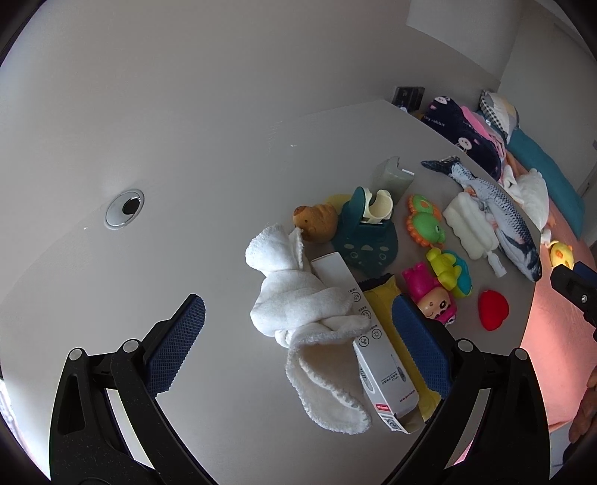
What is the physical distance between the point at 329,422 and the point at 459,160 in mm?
407

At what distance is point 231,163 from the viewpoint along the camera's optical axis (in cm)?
28.0

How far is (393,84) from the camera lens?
445mm

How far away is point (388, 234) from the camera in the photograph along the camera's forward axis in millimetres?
237

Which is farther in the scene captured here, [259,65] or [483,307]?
[259,65]

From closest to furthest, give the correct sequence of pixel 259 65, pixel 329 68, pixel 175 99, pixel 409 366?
pixel 409 366 < pixel 175 99 < pixel 259 65 < pixel 329 68

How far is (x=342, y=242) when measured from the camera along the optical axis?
0.736ft

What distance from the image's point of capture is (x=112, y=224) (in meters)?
0.21

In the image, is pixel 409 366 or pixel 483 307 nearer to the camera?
pixel 409 366

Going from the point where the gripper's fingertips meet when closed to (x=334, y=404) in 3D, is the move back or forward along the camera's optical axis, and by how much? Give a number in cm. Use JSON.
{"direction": "back", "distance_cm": 5.4}

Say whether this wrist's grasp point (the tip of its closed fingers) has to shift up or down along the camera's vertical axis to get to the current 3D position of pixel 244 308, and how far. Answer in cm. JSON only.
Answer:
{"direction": "down", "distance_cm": 2.4}

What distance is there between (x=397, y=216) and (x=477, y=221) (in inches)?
4.06

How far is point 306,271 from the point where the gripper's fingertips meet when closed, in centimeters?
3.2

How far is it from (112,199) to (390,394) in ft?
1.22

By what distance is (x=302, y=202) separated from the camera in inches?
9.89

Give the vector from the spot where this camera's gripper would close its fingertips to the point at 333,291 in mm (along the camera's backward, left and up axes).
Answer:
(3, -19, 4)

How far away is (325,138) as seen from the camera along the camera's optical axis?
32.8 cm

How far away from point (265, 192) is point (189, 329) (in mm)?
191

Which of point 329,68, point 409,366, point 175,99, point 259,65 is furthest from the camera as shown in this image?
point 329,68

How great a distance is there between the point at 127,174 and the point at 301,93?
295 millimetres

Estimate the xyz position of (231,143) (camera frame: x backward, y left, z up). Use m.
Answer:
(-0.305, 0.099, 0.138)

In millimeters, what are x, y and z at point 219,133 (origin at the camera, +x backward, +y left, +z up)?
(-294, 116, 151)

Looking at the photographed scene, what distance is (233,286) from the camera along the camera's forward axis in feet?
0.63

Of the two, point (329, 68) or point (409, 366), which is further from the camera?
point (329, 68)

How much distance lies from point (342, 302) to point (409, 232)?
0.16m

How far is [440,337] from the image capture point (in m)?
0.07

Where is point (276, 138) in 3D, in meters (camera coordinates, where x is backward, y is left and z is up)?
(-0.319, 0.034, 0.148)
